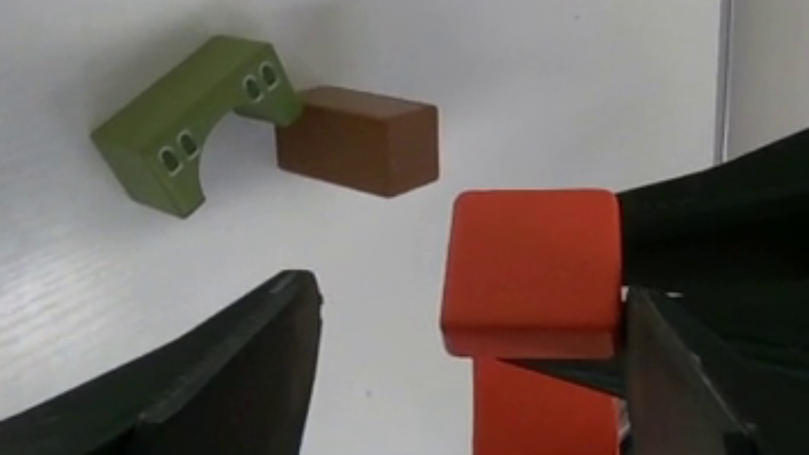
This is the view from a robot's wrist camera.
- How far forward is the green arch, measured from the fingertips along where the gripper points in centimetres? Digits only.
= 11.6
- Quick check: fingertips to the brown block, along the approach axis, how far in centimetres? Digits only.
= 13.9
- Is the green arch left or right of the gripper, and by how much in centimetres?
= 9.3 left
